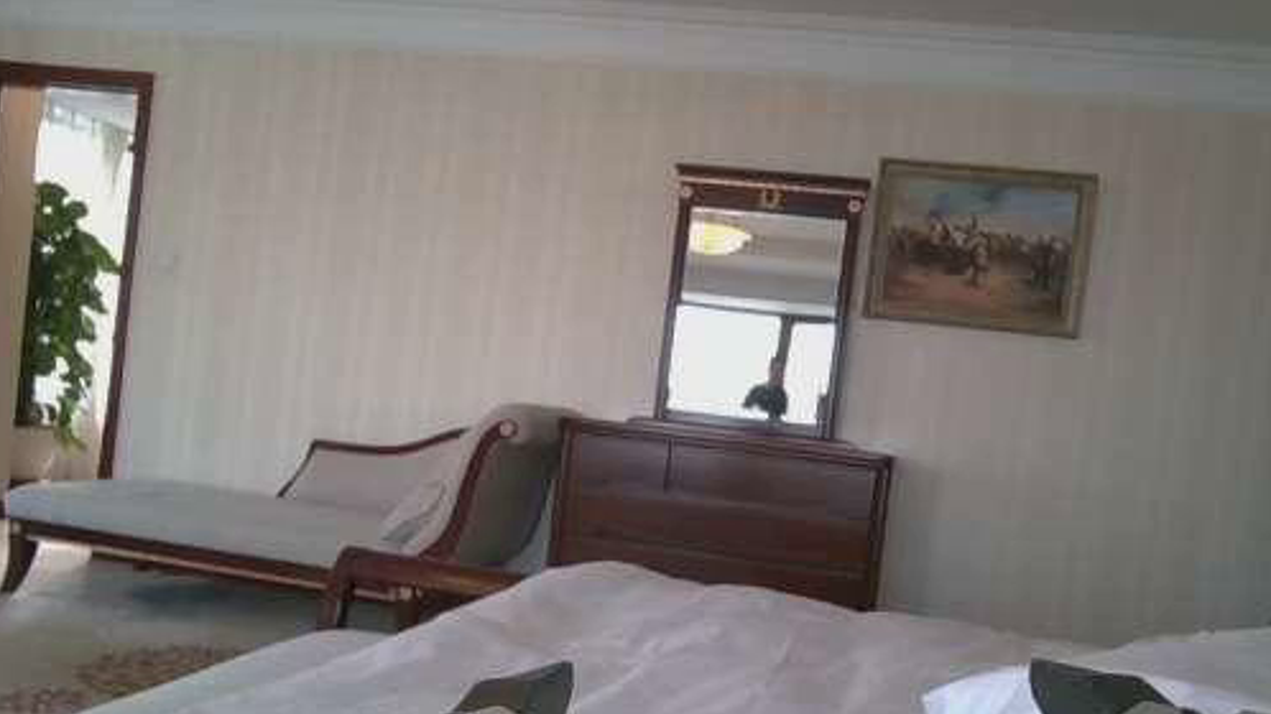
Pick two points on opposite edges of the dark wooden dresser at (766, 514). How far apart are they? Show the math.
Physical size ≈ 108.4 cm
Endpoints: (559, 489), (883, 529)
Size in pixels = √((883 − 559)² + (529 − 489)²) = 326 px
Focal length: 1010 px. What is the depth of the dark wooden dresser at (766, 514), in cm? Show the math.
Distance = focal length × physical size / size in pixels = 1010 × 108.4 / 326 = 335.8 cm
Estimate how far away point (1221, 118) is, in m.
3.502
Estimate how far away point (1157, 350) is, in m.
3.545
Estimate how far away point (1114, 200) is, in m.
3.557
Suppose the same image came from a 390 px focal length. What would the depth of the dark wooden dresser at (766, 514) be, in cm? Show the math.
Distance = focal length × physical size / size in pixels = 390 × 108.4 / 326 = 129.7 cm
